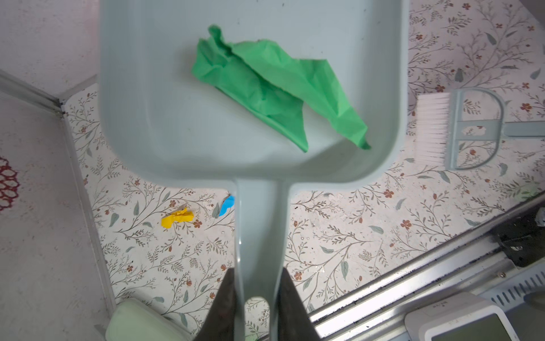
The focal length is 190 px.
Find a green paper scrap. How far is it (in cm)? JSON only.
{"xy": [269, 81], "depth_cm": 8.6}
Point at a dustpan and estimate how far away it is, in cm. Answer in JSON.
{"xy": [180, 133], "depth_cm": 9.4}
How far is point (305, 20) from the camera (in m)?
0.10
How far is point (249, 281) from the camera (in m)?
0.08
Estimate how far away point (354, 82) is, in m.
0.10
